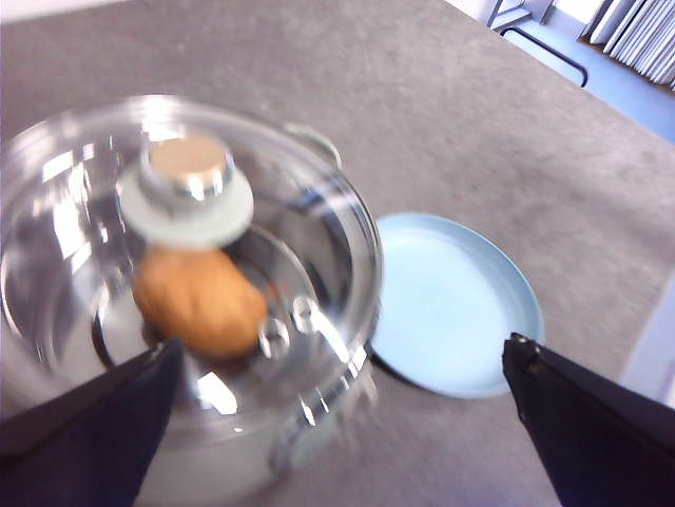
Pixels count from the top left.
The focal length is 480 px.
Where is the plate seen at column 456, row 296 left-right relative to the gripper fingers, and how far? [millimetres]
113 millimetres right

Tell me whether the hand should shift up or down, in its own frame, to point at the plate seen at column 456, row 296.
Down

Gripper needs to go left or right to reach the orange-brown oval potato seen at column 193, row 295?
Left

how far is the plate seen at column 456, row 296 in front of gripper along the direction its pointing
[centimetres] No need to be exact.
Around 33 centimetres

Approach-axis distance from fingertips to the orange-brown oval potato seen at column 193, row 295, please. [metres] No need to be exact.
Around 0.16 metres

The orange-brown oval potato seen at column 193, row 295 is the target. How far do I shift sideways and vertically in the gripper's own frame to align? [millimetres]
96 millimetres left; 59 millimetres down

